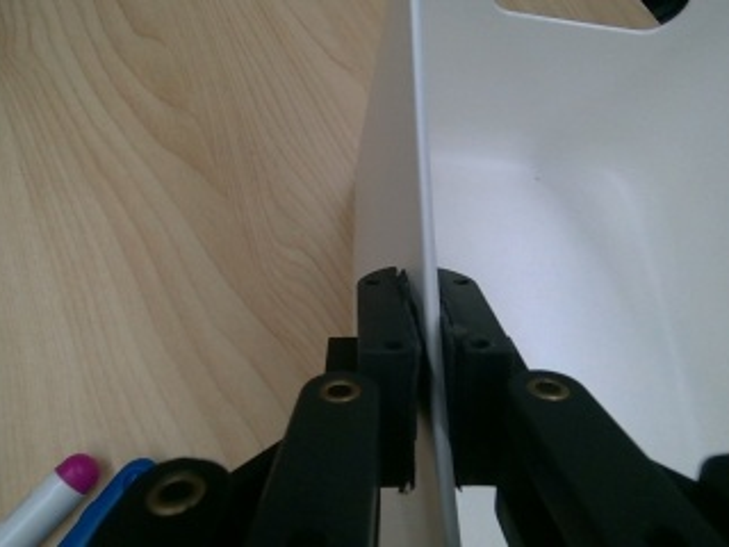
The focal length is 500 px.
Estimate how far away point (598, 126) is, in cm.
26.8
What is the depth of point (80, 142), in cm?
24.7
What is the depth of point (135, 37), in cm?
27.8
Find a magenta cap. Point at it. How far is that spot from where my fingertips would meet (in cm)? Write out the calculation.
Where the fingertips would meet: at (409, 311), depth ≈ 11.2 cm
Magenta cap: at (78, 470), depth ≈ 18.3 cm
Forward = object depth - fingertip depth = 18.3 - 11.2 = 7.1 cm
Right of the fingertips ≈ -11.7 cm
Down from the fingertips ≈ 6.4 cm
Straight-line distance = sqrt(forward^2 + right^2 + down^2) = sqrt(7.1^2 + (-11.7)^2 + 6.4^2) = 15.1 cm
